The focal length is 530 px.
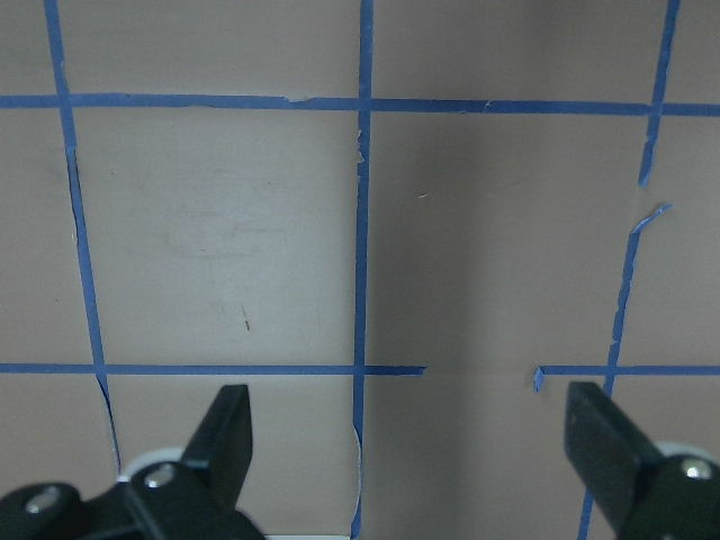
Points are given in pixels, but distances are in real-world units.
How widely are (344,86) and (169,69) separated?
0.449 feet

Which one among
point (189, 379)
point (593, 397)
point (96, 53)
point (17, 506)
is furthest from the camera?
point (189, 379)

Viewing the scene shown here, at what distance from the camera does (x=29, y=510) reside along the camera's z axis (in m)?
0.088

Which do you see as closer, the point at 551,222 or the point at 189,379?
the point at 551,222

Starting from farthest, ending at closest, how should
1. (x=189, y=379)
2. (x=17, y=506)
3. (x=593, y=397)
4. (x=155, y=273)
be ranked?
1. (x=189, y=379)
2. (x=155, y=273)
3. (x=593, y=397)
4. (x=17, y=506)

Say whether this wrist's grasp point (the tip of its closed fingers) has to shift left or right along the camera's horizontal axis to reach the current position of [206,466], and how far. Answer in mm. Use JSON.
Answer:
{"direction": "left", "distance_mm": 45}

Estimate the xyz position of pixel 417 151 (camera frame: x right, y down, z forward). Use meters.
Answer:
(0.040, -0.096, 0.434)

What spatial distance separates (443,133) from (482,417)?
27.2cm

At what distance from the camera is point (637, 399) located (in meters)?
0.510

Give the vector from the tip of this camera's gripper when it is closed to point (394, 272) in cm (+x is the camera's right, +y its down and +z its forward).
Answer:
(1.1, -3.4, 30.5)

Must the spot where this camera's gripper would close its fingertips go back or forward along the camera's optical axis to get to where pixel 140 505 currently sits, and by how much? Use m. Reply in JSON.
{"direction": "back", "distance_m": 0.069}

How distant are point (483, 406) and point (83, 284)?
381 mm

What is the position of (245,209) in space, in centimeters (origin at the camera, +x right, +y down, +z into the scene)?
(-10.4, -4.9, 44.2)

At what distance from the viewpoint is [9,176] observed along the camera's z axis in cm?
42.9

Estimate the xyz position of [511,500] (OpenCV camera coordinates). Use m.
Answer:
(0.146, 0.238, 0.540)

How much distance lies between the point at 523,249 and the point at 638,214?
0.103 meters

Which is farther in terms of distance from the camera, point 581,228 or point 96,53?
point 581,228

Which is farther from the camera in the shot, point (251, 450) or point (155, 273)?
point (155, 273)

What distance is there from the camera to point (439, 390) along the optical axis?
1.641 ft

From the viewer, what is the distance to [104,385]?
488 millimetres

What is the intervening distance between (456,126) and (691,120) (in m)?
0.195

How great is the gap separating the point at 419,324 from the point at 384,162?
0.149m

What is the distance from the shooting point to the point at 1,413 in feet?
1.621

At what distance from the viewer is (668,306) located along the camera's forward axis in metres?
0.482

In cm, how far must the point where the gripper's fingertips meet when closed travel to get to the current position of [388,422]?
36.7

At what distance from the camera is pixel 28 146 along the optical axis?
16.65 inches

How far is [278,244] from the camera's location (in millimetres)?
452
